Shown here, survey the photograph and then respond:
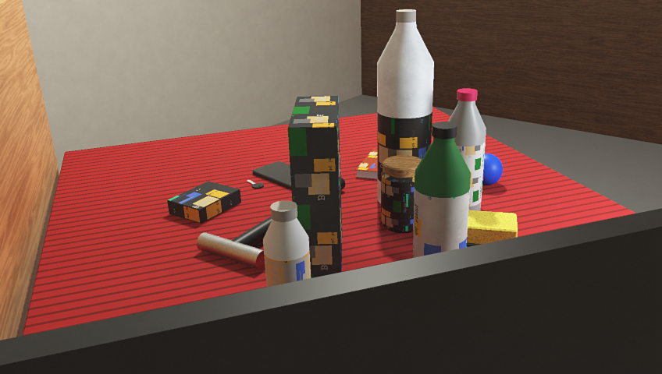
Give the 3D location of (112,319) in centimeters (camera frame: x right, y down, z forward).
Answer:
(-10.6, 6.4, 29.4)

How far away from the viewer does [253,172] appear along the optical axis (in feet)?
3.81

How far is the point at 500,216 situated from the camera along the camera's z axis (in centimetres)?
88.7

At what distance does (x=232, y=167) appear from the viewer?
3.943ft

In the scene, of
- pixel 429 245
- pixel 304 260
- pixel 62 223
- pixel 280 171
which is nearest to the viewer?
pixel 304 260

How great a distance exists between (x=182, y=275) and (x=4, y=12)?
1.877 feet

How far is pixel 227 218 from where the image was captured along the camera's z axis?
0.99 meters

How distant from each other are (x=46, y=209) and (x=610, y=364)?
1012mm

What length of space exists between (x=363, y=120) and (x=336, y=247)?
29.36 inches

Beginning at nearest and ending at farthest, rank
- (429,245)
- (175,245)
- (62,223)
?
1. (429,245)
2. (175,245)
3. (62,223)

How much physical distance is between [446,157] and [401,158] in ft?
0.61

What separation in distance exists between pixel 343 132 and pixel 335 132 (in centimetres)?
68.4

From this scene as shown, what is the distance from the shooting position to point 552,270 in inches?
13.75

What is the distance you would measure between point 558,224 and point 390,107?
313 millimetres

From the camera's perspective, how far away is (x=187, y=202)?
0.99 m

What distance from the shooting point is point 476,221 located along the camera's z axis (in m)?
0.87

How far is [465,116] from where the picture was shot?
36.16 inches

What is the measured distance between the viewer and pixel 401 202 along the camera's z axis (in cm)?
89.4

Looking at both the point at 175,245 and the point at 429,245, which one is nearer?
the point at 429,245

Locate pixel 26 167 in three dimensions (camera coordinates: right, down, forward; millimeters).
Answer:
(-501, -32, 1001)

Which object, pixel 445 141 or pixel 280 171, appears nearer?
pixel 445 141

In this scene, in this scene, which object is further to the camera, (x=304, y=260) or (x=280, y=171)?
(x=280, y=171)

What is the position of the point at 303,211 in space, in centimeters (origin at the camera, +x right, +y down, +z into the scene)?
(-3.4, 3.1, 75.4)
